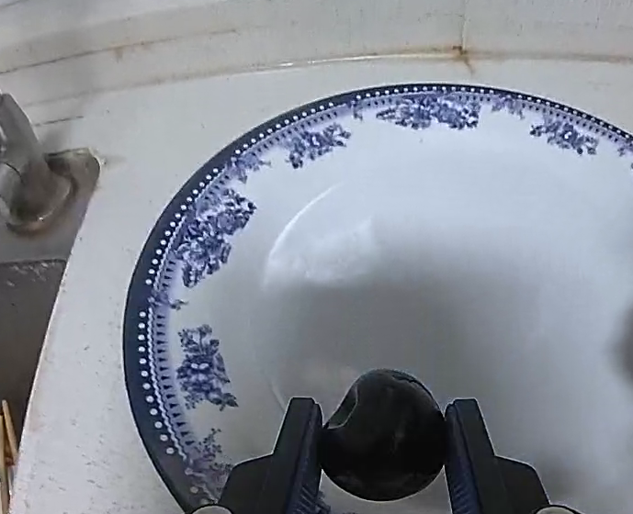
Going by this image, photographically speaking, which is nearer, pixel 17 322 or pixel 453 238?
pixel 453 238

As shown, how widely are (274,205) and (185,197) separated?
0.110ft

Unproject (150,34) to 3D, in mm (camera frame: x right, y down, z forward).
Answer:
(-92, -119, 279)

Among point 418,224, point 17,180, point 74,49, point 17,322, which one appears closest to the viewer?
point 418,224

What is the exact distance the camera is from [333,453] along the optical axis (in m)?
0.11

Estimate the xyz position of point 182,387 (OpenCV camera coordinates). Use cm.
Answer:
(-3.9, 3.7, 15.5)

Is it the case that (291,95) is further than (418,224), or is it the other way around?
(291,95)

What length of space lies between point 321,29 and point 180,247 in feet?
0.51

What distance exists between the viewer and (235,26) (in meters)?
0.28

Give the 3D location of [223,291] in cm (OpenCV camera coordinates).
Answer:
(-3.0, 1.1, 18.3)

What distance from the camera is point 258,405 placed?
6.12 inches

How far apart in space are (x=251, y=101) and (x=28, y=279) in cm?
13.8

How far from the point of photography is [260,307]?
180mm

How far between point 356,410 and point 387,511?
0.04 m

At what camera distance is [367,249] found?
0.640ft

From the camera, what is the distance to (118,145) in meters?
0.26

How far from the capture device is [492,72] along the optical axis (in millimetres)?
278

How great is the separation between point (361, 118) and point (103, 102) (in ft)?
0.50

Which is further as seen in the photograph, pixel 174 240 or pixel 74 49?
pixel 74 49

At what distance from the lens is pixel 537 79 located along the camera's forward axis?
273 millimetres

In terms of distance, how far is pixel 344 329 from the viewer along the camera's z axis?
0.570 ft

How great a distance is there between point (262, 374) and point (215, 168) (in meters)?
0.09

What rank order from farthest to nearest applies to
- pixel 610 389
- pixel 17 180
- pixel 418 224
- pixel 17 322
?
pixel 17 322 > pixel 17 180 > pixel 418 224 > pixel 610 389
